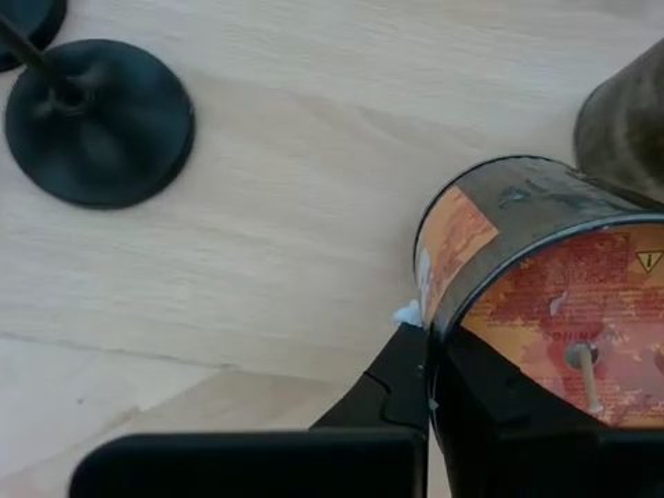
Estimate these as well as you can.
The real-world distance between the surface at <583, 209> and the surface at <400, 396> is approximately 5.5 centimeters.
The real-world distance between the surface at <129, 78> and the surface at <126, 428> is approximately 23.7 centimeters.
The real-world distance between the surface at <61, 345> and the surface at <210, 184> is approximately 8.3 centimeters.
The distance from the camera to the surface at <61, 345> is 18.0 centimeters.
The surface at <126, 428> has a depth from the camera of 31.6 centimeters.
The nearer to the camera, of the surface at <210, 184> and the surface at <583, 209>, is the surface at <583, 209>.
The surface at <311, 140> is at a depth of 19.4 centimeters.
